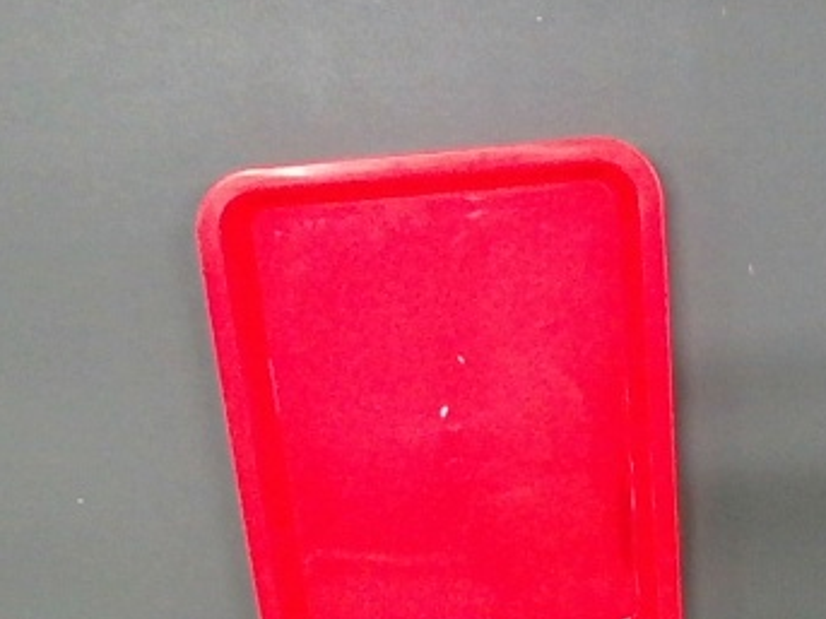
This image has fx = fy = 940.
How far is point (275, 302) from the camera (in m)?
0.57
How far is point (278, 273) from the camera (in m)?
0.56
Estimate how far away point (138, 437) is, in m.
0.59
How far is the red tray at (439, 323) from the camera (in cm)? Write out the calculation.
Actual span ≈ 26.5 cm
Edges: (233, 441), (669, 401)
Span in pixels = √((669 - 233)² + (441 - 401)²) = 438 px
Depth = focal length · actual span / span in pixels = 940 · 26.5 / 438 = 56.9 cm
